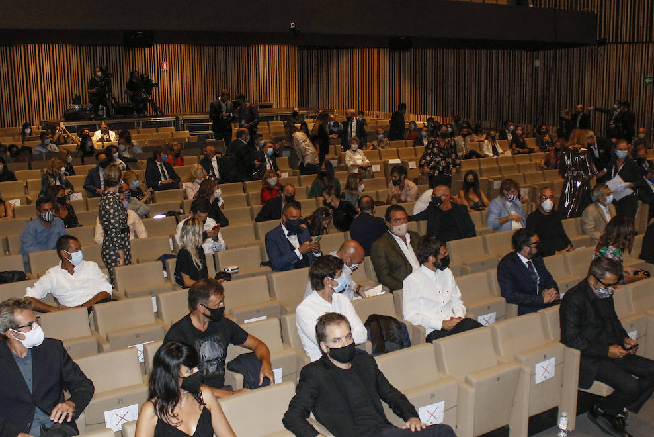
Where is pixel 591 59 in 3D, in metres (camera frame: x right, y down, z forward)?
(6.11, -3.65, 16.79)

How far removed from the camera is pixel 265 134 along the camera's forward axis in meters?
14.2

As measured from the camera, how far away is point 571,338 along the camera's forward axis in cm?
470

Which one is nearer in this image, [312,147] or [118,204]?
[118,204]

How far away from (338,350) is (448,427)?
2.11ft

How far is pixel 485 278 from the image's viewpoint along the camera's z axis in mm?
5881

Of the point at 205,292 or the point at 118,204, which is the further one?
the point at 118,204

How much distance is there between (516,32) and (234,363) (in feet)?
45.2

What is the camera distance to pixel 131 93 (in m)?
15.8

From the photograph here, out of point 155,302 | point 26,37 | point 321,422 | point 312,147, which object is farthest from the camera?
point 26,37

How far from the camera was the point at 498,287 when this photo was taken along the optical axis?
592cm

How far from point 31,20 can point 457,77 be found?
1108 cm

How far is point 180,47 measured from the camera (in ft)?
62.7

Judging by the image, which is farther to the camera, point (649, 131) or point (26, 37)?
point (649, 131)

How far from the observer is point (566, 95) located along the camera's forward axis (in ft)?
56.7

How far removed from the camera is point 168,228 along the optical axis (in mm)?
7722

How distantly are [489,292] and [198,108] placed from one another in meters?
14.8

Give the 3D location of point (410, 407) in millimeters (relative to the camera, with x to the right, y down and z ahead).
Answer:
(416, 935, 3570)

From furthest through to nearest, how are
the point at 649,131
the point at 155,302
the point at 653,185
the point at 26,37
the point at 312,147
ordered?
1. the point at 649,131
2. the point at 26,37
3. the point at 312,147
4. the point at 653,185
5. the point at 155,302

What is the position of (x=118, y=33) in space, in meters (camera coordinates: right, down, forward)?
(-3.72, -3.30, 13.06)

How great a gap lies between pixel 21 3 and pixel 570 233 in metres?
9.38

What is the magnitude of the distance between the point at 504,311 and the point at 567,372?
1.19 metres

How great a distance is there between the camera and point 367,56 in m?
21.0
